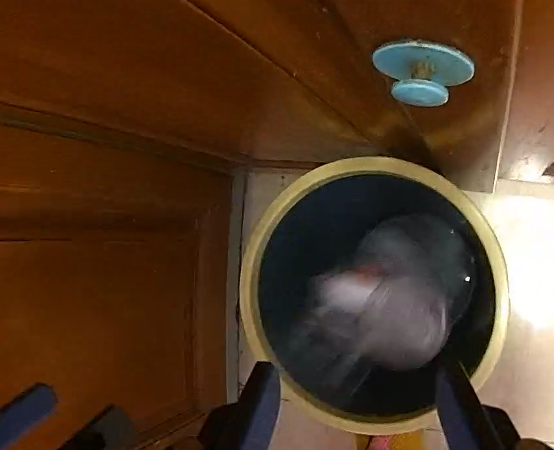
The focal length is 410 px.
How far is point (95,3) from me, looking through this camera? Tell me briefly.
Maybe 4.5 inches.
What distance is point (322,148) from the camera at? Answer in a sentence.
Point (322,148) sits about 14.4 inches away.
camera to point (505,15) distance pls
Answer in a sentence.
I'd say 3.6 inches.
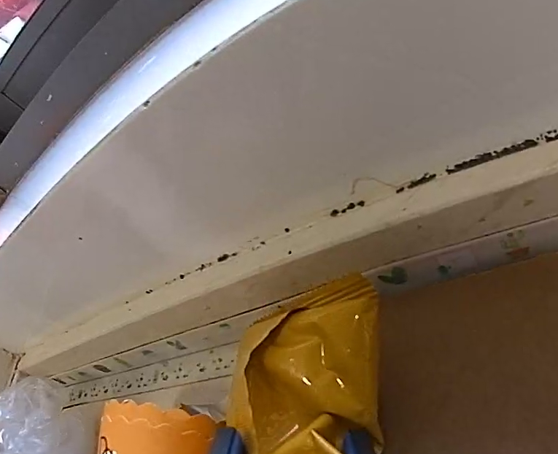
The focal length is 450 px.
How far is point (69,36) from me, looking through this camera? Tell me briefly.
Maybe 10.5 inches.
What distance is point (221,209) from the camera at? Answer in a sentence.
Point (221,209) sits about 6.6 inches away.
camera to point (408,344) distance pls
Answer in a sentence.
I'd say 5.6 inches.
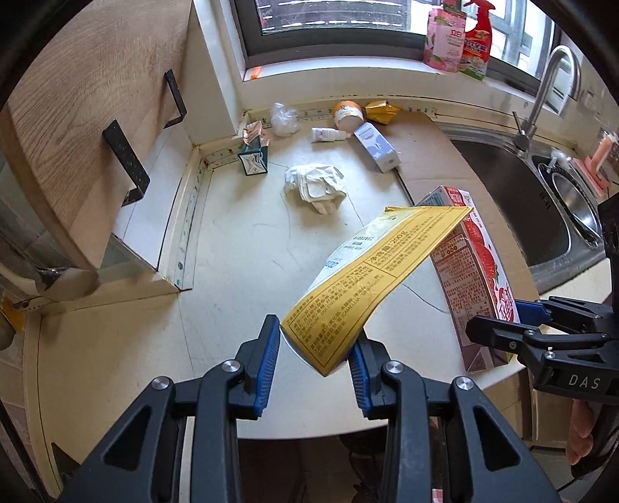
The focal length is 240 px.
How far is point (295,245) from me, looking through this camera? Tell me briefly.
Maybe 11.7 inches.
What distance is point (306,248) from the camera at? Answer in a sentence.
Point (306,248) sits about 11.5 inches away.
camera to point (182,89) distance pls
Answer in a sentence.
I'd say 10.5 inches.
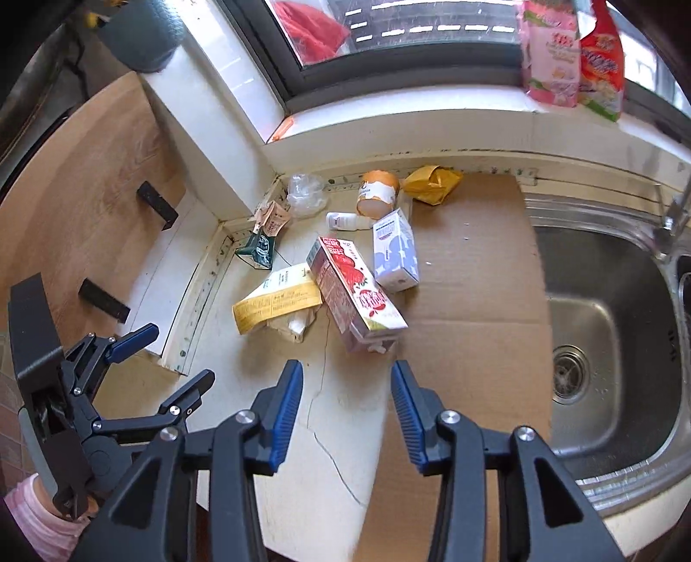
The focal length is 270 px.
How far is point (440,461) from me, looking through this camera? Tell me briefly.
Maybe 2.4 inches.
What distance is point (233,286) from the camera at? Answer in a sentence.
Point (233,286) sits about 15.7 inches away.
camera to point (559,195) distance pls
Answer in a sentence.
I'd say 10.9 inches.
